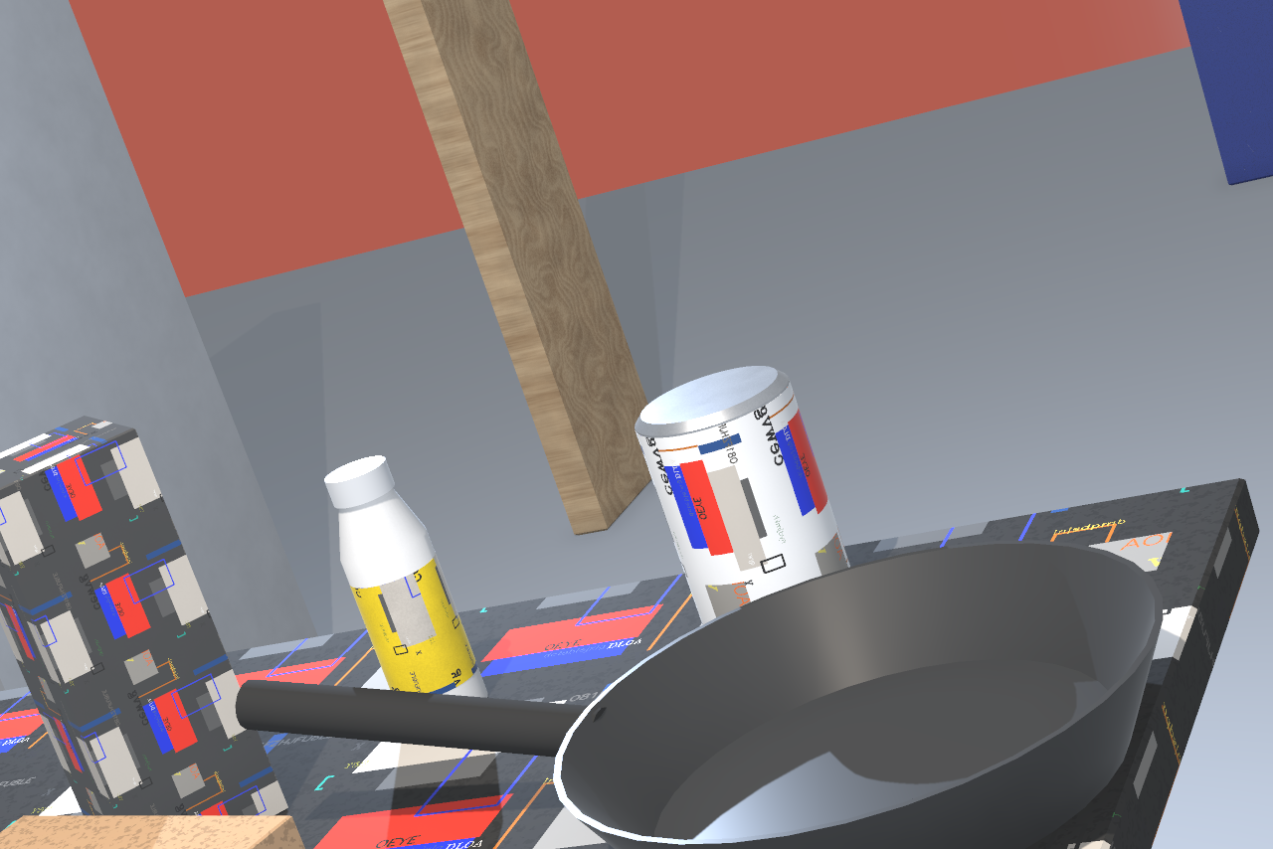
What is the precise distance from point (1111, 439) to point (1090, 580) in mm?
2237

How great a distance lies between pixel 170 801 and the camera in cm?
111.9

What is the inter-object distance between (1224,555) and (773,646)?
0.661ft

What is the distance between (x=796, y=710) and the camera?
3.462ft

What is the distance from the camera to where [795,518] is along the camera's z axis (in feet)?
3.732

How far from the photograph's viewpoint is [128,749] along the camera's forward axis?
110.8 centimetres

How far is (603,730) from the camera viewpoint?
1014mm

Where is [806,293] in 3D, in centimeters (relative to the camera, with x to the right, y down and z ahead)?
(29.6, -22.8, 441.6)

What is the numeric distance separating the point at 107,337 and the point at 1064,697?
219.2 cm

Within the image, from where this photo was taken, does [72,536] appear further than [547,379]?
No

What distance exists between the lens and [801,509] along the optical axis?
1.140 meters

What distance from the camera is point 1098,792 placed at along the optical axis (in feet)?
2.973

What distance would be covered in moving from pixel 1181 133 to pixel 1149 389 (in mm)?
1418

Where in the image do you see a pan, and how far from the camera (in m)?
(827, 709), 1.045 m

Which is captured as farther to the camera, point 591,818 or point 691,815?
point 691,815

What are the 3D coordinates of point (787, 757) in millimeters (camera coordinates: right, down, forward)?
(60, 133, 1014)

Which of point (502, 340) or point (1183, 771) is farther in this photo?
point (502, 340)

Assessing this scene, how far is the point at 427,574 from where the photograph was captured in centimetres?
117.1

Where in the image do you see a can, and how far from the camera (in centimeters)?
(739, 487), 112.7 centimeters
